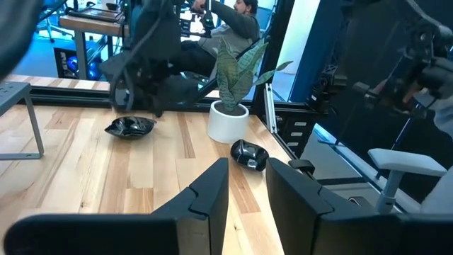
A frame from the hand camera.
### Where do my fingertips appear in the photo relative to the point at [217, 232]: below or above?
In the photo, the fingertips are above the point at [217, 232].

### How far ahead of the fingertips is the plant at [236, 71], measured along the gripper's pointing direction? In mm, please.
Estimated 407 mm.

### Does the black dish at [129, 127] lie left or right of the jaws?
My answer: left.

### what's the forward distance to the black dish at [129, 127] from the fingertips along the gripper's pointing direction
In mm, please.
Approximately 363 mm.

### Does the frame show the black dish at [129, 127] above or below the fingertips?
The black dish at [129, 127] appears above the fingertips in the frame.

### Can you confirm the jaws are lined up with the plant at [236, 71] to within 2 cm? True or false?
true

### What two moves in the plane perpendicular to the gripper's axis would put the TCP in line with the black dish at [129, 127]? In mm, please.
Move 221 mm to the left and 107 mm down.

